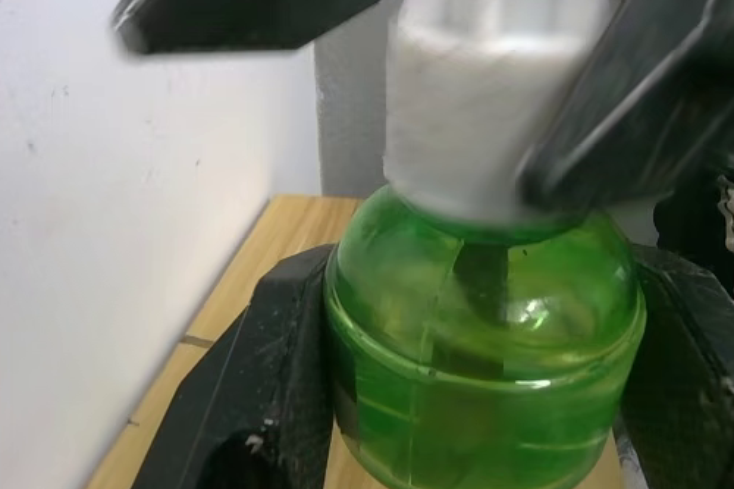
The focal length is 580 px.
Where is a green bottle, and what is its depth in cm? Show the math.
Location: (485, 345)
Edges: (332, 339), (626, 375)
Size in pixels = √((626 - 332)² + (375 - 339)²) = 296 px
Physical size ≈ 3.6 cm
Distance from the camera = focal length · physical size / size in pixels = 580 · 3.6 / 296 = 7.1 cm
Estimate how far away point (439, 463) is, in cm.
7.1
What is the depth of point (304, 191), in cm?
67.1
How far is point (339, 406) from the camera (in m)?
0.076
